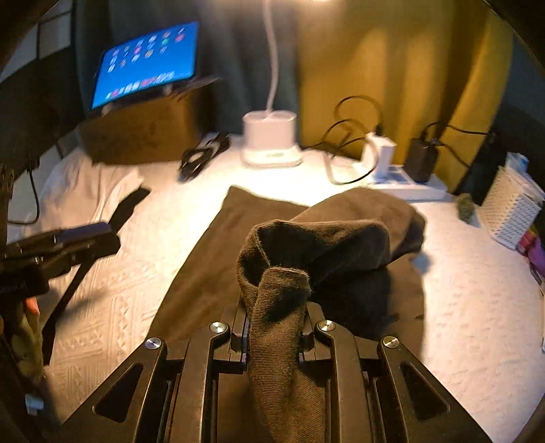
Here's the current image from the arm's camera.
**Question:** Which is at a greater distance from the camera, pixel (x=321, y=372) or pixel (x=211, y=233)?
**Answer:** Pixel (x=211, y=233)

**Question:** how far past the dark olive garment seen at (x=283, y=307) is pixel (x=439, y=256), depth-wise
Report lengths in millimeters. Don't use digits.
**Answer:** One hundred twenty-five millimetres

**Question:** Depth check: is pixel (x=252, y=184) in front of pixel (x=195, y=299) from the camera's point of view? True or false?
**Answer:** False

